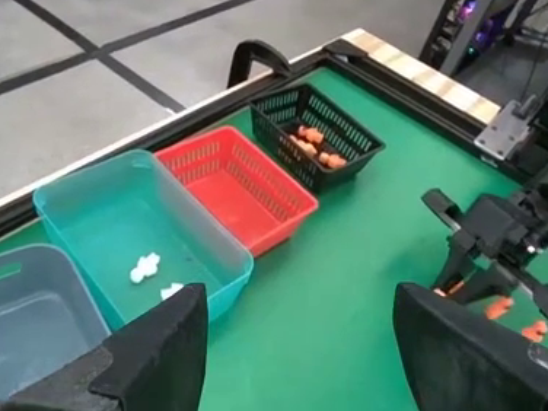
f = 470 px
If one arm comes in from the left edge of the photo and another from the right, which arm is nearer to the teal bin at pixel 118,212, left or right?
Left
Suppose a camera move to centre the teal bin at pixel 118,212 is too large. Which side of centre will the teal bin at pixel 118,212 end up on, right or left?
Right
